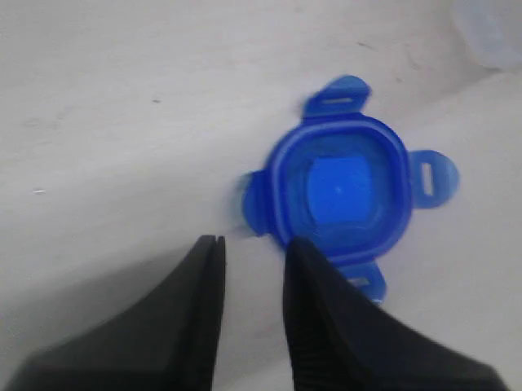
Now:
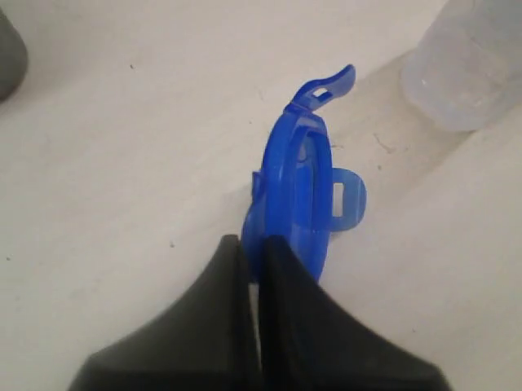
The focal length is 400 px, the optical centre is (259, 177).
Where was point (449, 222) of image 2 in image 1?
[449, 153]
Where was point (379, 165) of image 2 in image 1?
[402, 79]
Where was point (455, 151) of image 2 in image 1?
[476, 84]
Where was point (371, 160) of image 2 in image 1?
[395, 72]
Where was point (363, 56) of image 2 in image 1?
out of view
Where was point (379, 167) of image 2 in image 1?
[401, 81]
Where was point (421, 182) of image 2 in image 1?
[436, 106]
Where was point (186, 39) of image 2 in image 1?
out of view
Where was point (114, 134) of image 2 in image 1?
out of view
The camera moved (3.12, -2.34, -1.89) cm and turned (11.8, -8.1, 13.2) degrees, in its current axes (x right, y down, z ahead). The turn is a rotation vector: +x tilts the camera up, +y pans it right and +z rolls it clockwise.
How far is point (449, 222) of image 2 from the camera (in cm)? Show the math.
Same point in image 1: (449, 153)
Lens distortion: small
Corrected for the turn = (449, 153) rotated by (-11.8, 8.1, -13.2) degrees = (521, 183)
Parallax in x = 521 - 449 = 72 px
Pixels from centre = 521 - 259 = 262 px
Depth = (focal length * move right - pixels from centre * move ahead) / parallax = (400 * 3.12 - 262 * (-1.89)) / 72 = (1248 - (-495.18)) / 72 = 1743.18 / 72 = 24.2 cm
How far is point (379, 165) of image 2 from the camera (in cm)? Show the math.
Same point in image 1: (402, 79)
Lens distortion: small
Corrected for the turn = (402, 79) rotated by (-11.8, 8.1, -13.2) degrees = (444, 123)
Parallax in x = 444 - 379 = 65 px
Pixels from centre = 444 - 259 = 185 px
Depth = (focal length * move right - pixels from centre * move ahead) / parallax = (400 * 3.12 - 185 * (-1.89)) / 65 = (1248 - (-349.65)) / 65 = 1597.65 / 65 = 24.6 cm
